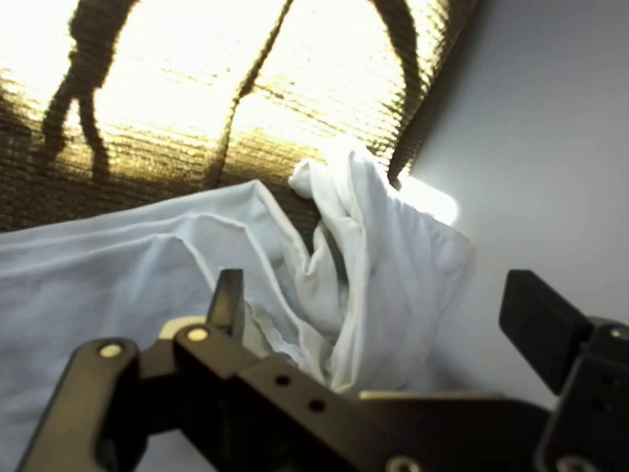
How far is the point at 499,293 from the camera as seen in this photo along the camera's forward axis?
311 millimetres

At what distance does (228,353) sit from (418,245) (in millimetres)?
192

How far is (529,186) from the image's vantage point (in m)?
0.296

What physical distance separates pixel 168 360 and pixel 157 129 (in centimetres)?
10.0

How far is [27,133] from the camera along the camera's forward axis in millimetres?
164

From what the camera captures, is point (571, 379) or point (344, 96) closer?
point (571, 379)

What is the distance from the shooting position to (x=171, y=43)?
0.165 m

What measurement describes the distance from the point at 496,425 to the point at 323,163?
5.96 inches

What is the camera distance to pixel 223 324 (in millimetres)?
123

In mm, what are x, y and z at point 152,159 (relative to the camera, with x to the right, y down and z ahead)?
(-63, -30, 183)

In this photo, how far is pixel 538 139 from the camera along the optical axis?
293 mm

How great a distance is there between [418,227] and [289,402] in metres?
0.214

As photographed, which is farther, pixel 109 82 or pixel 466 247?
pixel 466 247

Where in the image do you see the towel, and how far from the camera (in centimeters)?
(23, 314), 17.5 centimeters

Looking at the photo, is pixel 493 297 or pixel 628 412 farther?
pixel 493 297

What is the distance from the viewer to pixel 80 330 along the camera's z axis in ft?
0.605

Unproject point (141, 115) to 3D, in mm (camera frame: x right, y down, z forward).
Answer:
(-64, -45, 173)

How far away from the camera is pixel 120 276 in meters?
0.182
